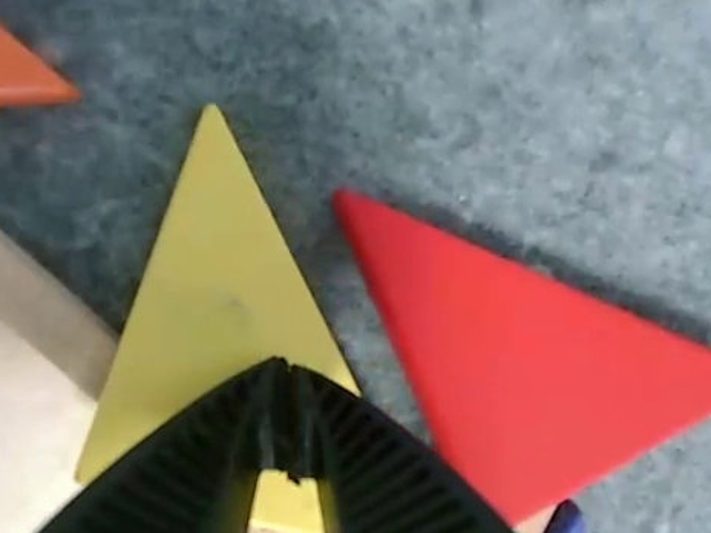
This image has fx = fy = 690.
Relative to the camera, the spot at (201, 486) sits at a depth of 9cm.
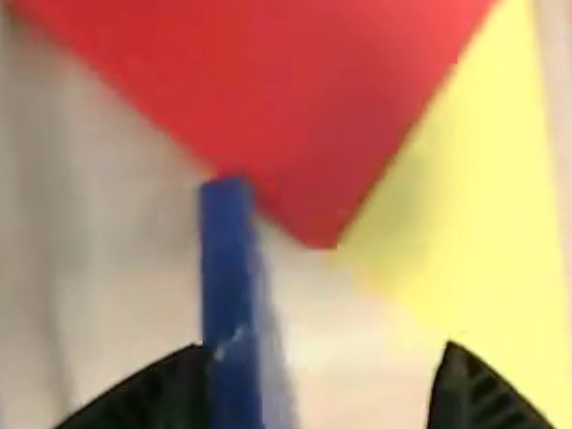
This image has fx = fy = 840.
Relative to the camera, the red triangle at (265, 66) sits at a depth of 15cm.
